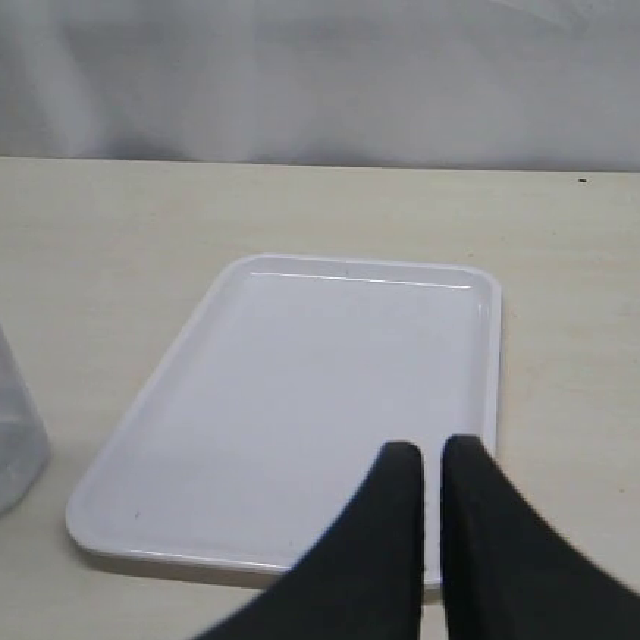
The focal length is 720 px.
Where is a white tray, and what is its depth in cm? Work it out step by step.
Pixel: (304, 382)
Edges: (130, 407), (496, 434)
Size in the image = √((496 - 130)² + (434 - 407)²) = 367 px
Actual size ≈ 20.5 cm
Depth = focal length × actual size / size in the image = 720 × 20.5 / 367 = 40.2 cm
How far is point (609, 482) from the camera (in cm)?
37.7
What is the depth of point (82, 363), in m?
0.455
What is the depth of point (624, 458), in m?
0.391
